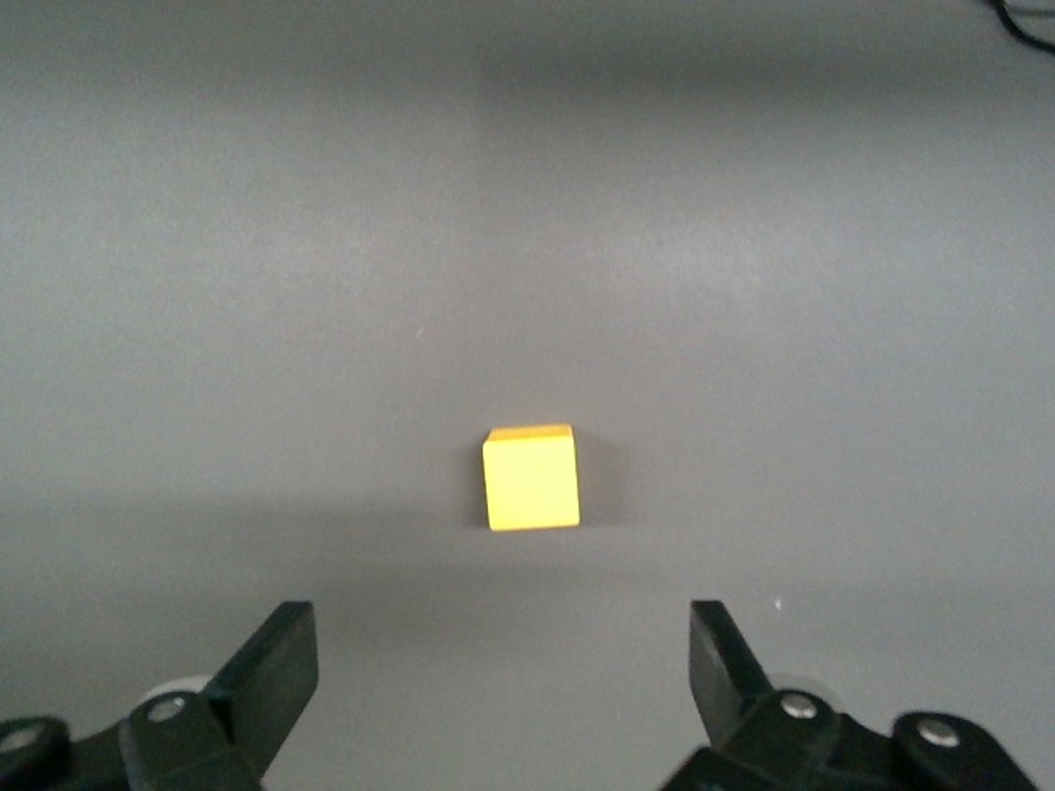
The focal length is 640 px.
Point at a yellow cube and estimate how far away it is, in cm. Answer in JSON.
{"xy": [529, 460], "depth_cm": 35.0}
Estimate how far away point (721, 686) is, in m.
0.121
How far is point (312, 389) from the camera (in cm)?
40.1
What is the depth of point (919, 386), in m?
0.393
